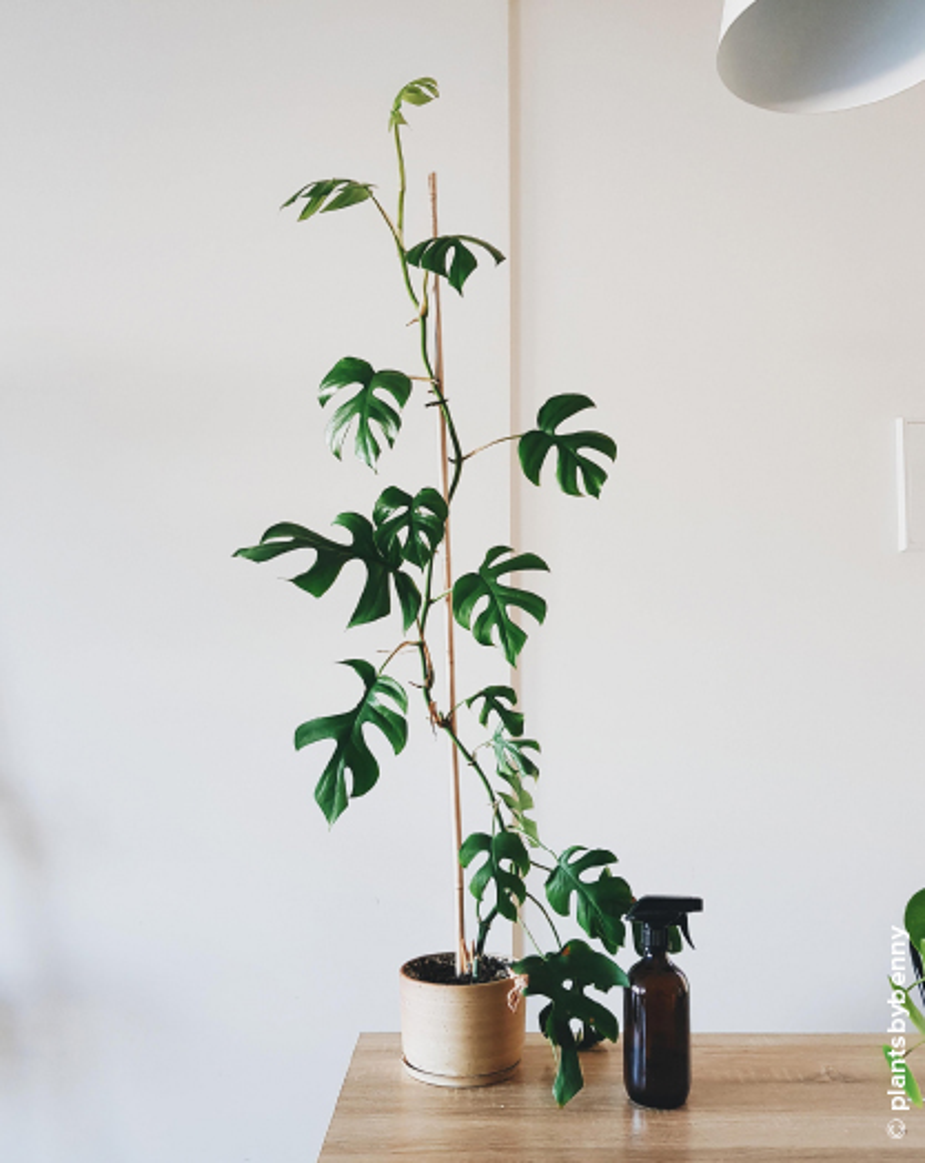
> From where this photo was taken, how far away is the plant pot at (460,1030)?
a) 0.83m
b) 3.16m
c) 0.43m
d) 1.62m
d) 1.62m
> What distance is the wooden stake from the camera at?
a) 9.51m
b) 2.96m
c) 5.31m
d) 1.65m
d) 1.65m
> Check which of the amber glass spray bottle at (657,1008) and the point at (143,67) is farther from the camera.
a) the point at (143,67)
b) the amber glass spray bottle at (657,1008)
a) the point at (143,67)
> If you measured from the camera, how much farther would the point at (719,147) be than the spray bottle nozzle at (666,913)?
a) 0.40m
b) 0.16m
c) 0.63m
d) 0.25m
c) 0.63m
